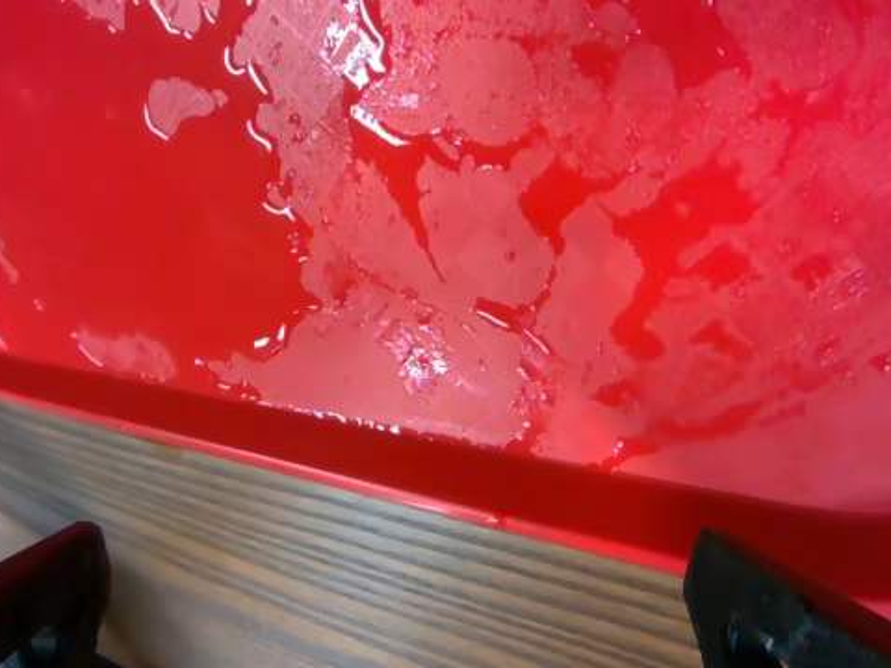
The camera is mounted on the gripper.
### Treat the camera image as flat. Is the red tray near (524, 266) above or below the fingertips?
In the camera image, the red tray near (524, 266) is above the fingertips.

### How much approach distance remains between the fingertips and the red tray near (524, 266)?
The red tray is 6.8 cm ahead.

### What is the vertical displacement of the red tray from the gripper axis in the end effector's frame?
Estimate: 2.5 cm up.

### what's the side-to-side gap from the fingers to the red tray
Close to 3.1 cm right.

